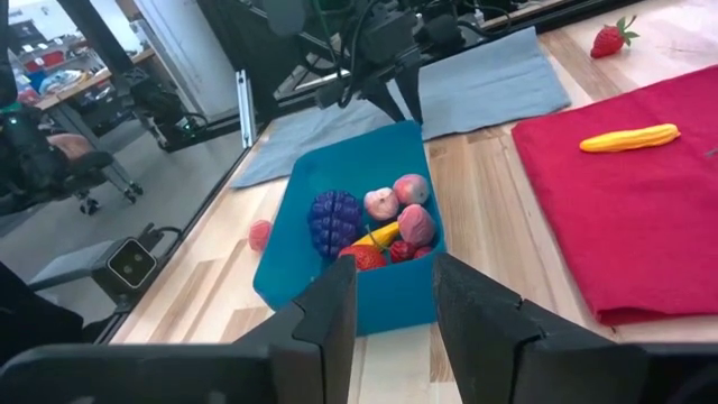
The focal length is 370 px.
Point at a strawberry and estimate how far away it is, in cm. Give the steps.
Location: (611, 37)
Endpoints: (608, 25), (620, 50)
Apparent span = √((620 - 608)² + (50 - 25)²) = 28 px
True span ≈ 3.2 cm
Distance = focal length × true span / apparent span = 370 × 3.2 / 28 = 42.3 cm
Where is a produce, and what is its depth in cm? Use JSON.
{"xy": [619, 140], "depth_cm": 29.5}
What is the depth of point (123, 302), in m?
0.389
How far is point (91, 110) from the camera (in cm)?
337.0
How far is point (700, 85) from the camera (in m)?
0.315
